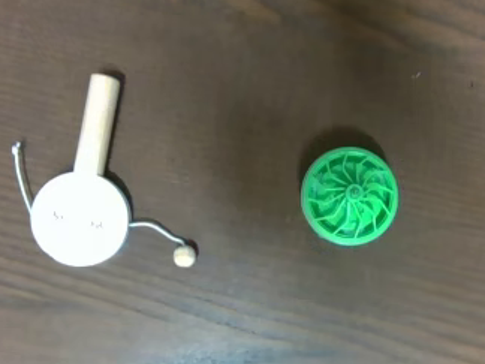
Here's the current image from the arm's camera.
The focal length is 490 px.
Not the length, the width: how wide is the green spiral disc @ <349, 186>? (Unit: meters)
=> about 0.051 meters
